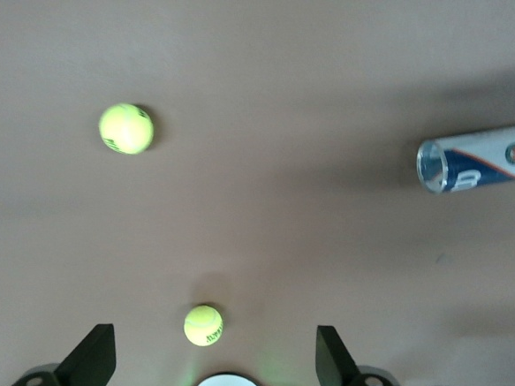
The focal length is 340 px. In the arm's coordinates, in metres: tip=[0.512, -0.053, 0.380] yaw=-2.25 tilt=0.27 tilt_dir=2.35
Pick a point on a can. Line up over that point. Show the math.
Can: at (468, 161)
Going straight down, the gripper lands at: (236, 168)
Offset right in the image: about 0.309 m
Offset up in the image: about 0.019 m
Image right, in the arm's axes = (cos(yaw), sin(yaw)) = (cos(-2.25), sin(-2.25)) = (-0.628, -0.778)
Image up, in the arm's axes = (-sin(yaw), cos(yaw)) = (0.778, -0.628)
Move = offset right * image right + offset up * image up = 0.309 * (-0.628, -0.778) + 0.019 * (0.778, -0.628) = (-0.179, -0.252) m
Target = tip + move = (0.512, -0.053) + (-0.179, -0.252) = (0.333, -0.305) m
Length of the move = sqrt((-0.179)^2 + (-0.252)^2) = 0.309 m
Already lined up (within 0.02 m)? 0.309 >= 0.02, so no
